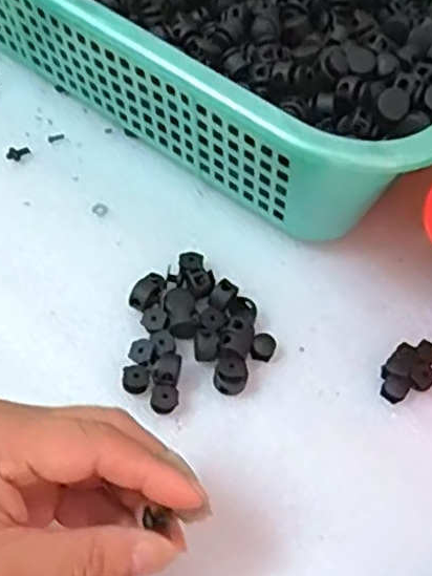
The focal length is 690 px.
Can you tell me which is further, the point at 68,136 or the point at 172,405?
the point at 68,136

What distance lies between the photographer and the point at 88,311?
0.375 m

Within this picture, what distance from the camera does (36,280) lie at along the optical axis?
1.271ft

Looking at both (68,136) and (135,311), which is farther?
(68,136)

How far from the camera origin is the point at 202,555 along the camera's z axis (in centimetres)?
30.7

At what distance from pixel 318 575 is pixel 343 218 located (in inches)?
7.45

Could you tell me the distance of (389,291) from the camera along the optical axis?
403 mm

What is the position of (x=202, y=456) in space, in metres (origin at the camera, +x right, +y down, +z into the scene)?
(-0.007, 0.083, 0.334)

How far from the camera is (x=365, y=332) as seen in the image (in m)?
0.388

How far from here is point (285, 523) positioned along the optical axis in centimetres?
32.0

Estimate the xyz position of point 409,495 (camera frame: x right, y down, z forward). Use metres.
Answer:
(0.093, 0.101, 0.332)

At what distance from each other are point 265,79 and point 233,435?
19.9cm

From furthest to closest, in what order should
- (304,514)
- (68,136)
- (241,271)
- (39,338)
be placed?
(68,136)
(241,271)
(39,338)
(304,514)

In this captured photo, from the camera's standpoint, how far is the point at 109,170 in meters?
0.442

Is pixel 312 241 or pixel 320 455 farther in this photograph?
pixel 312 241

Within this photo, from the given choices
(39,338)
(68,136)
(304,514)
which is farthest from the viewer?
(68,136)

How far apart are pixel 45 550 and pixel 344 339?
0.682 ft

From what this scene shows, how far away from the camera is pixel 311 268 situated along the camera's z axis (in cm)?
41.0

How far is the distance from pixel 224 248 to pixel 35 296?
0.372 ft

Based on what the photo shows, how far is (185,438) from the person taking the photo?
1.112 feet

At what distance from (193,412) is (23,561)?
13.4 centimetres

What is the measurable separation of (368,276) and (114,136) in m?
0.187

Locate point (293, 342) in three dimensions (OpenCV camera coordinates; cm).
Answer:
(4.2, 3.0, 37.8)
